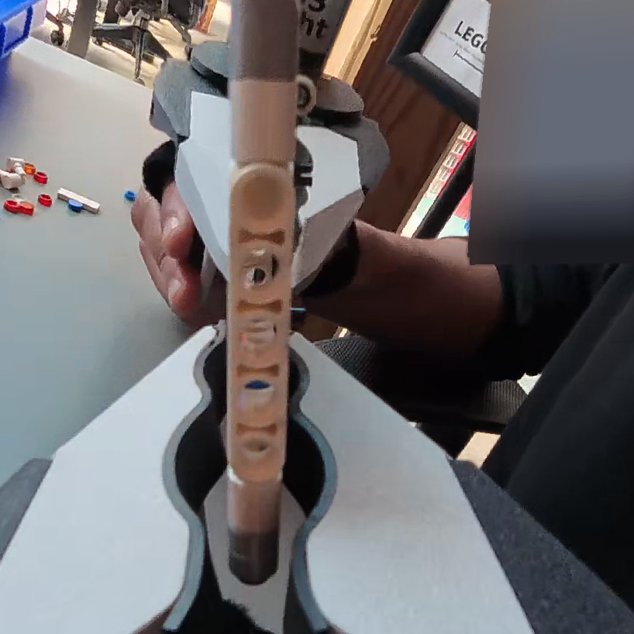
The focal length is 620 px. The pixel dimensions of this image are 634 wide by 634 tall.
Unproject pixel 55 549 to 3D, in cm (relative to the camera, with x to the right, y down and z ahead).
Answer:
(-3.4, 3.0, 7.4)

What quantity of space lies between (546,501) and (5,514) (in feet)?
0.976

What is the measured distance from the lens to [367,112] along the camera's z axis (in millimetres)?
819

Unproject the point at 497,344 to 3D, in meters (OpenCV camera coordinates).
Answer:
(0.126, 0.025, 0.453)

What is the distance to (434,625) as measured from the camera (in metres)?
0.068

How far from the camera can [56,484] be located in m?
0.086

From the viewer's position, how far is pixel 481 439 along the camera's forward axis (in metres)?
0.653

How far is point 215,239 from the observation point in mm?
181

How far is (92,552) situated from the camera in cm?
7.4

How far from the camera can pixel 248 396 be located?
0.084 meters

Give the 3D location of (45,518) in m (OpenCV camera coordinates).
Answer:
(-0.037, 0.028, 0.079)

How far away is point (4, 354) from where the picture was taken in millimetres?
239

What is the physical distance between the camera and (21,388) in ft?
0.751
